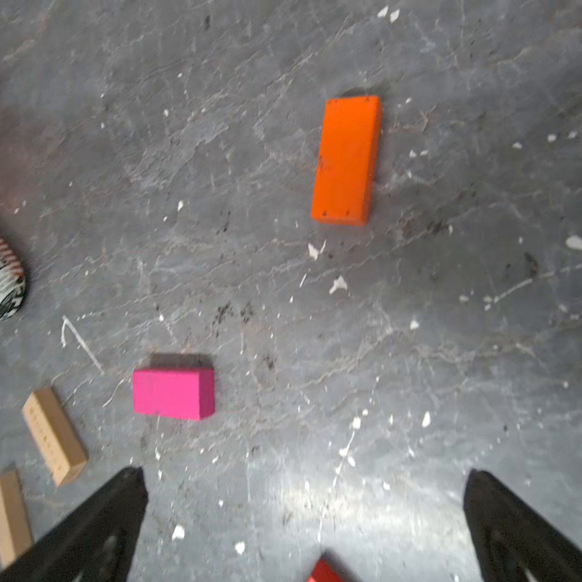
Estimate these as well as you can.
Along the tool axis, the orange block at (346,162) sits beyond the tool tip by 12 centimetres.
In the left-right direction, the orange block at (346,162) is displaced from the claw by 2 centimetres to the right.
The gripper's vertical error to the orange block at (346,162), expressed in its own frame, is 7 centimetres up.
